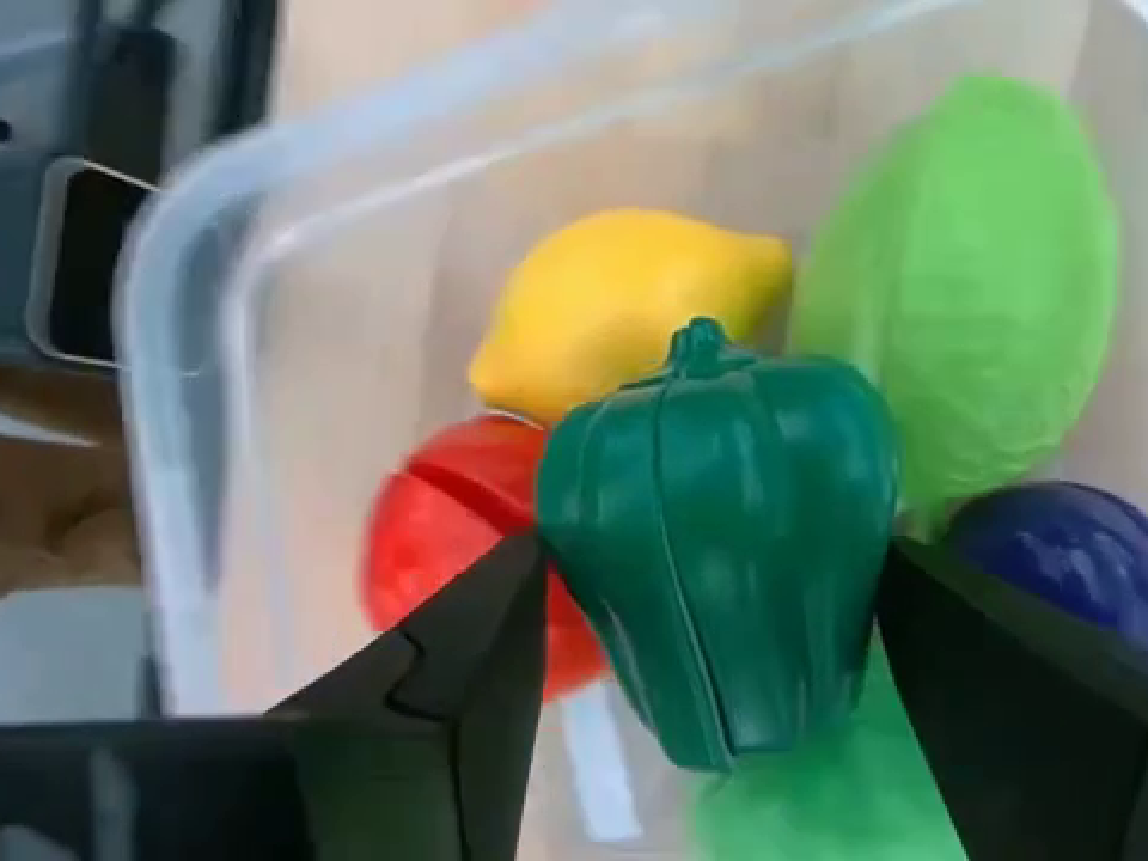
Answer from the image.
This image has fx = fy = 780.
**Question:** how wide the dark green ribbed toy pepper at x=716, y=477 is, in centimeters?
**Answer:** approx. 4.4 cm

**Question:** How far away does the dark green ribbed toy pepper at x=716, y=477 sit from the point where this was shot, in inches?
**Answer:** approx. 3.6 in

